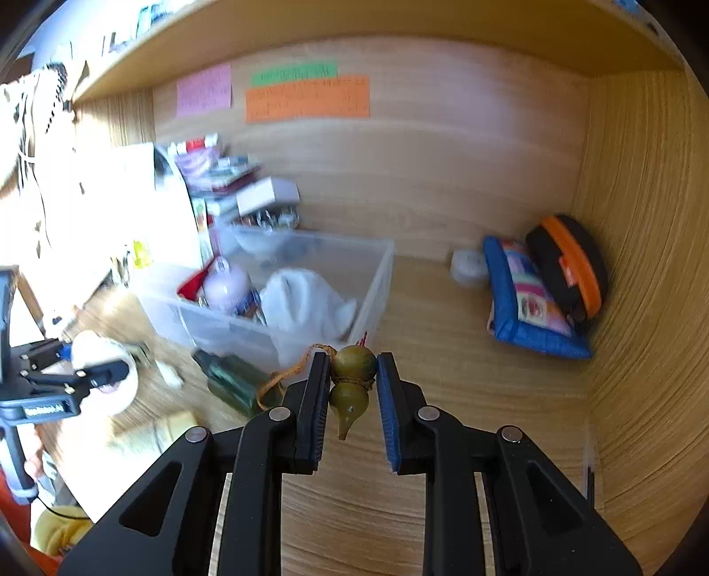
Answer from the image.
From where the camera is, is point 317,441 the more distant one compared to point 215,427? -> Nope
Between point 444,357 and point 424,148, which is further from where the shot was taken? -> Farther: point 424,148
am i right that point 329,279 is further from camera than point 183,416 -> Yep
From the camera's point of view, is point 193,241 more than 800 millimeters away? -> Nope
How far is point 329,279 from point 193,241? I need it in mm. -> 228 millimeters
